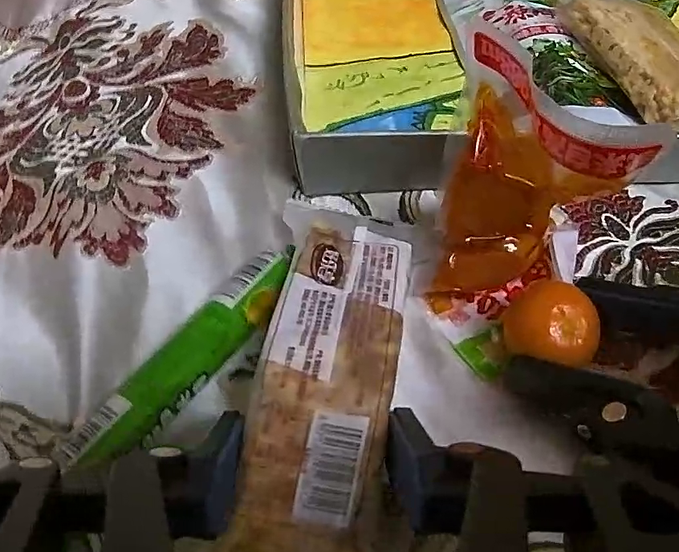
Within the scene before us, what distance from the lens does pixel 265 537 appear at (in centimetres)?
12.4

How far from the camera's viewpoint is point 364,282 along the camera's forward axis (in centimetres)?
18.7

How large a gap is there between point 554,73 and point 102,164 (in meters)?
0.20

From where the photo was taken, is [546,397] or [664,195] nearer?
[546,397]

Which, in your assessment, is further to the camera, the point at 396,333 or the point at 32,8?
the point at 32,8

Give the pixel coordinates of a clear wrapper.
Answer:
[335,334]

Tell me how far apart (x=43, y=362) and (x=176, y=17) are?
21.1 cm

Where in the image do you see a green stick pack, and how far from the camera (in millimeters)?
(183, 375), 173 millimeters

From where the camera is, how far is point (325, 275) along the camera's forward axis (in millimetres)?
188

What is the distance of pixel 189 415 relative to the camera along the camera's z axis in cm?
17.1

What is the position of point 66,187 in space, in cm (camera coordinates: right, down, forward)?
(-11.0, -3.6, 22.1)

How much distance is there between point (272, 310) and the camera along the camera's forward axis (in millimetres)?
195

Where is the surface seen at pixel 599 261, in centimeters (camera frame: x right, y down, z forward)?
(10.6, -0.6, 22.7)

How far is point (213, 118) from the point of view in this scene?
24.7cm

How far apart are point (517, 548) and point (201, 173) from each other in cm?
19.1

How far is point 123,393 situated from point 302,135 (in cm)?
11.9

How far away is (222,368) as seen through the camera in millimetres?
182

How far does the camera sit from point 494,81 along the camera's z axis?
0.17 meters

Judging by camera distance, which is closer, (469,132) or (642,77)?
(469,132)
